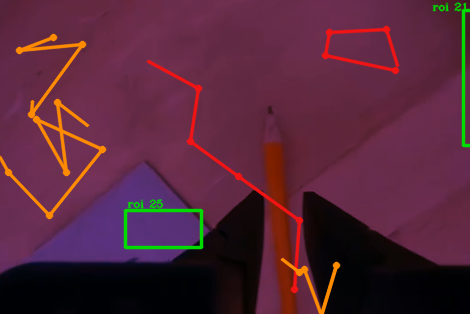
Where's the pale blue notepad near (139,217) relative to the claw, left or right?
Left, I think.
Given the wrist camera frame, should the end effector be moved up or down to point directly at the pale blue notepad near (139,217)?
Down in the wrist-cam view.
